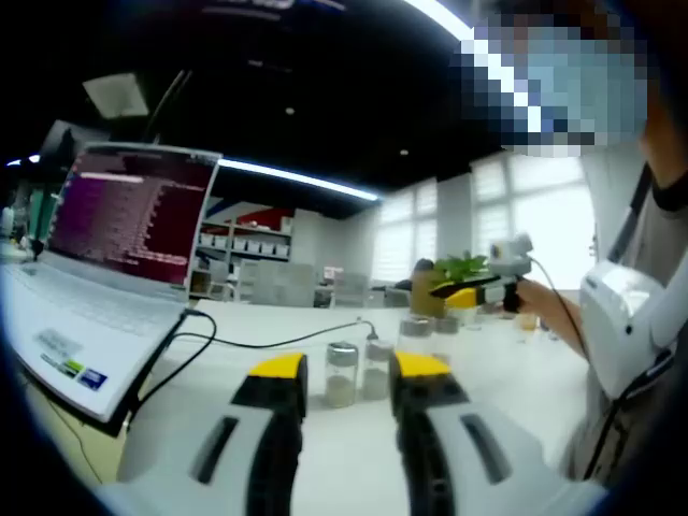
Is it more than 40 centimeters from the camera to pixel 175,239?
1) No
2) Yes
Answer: 1) No
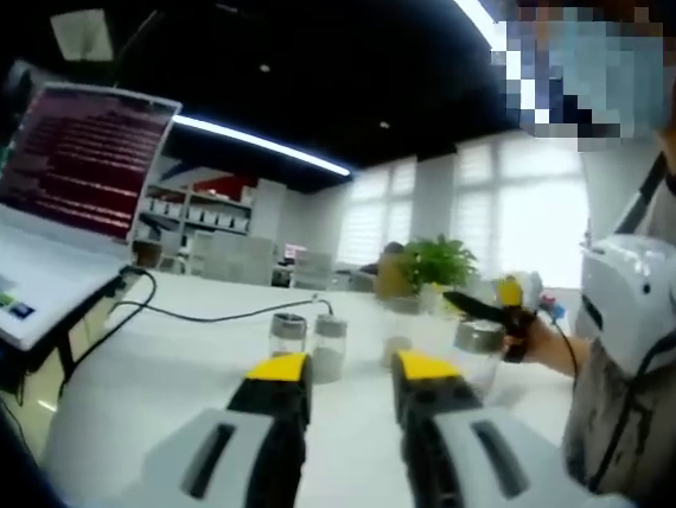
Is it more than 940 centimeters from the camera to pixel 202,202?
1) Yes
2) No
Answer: 2) No
